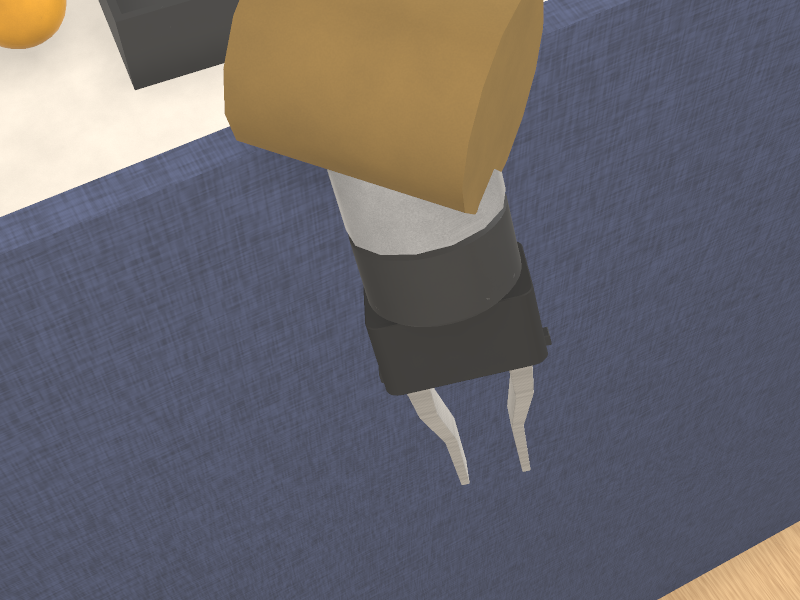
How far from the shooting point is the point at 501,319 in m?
0.56

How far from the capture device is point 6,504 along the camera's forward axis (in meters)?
0.67

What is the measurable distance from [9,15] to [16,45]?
0.03 meters

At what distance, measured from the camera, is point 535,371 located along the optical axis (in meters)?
0.88

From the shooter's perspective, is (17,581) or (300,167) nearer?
(300,167)

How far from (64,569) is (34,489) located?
0.11 m

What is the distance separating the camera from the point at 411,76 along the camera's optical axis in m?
0.46

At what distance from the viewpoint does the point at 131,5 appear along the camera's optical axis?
104.5 cm

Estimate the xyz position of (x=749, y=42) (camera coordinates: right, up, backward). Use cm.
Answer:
(19.8, 14.6, -68.5)

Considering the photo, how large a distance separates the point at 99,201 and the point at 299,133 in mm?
106

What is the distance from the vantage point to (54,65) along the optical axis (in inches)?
39.78

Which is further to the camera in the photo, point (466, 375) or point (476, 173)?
point (466, 375)

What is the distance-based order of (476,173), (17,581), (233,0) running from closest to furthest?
(476,173), (17,581), (233,0)

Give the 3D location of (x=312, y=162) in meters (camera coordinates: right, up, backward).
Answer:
(-0.037, 0.058, -0.510)

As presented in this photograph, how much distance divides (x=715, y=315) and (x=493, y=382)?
0.22m

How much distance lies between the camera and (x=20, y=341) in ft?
1.88

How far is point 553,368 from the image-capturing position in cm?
89.3

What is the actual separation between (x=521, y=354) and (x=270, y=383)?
0.649 ft

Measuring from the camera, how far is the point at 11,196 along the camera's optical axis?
0.93m

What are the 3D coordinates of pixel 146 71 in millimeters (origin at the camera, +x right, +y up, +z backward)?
(-206, 185, -982)

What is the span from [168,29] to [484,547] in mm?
541

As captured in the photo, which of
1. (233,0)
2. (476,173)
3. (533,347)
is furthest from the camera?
(233,0)

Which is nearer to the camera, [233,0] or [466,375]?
[466,375]
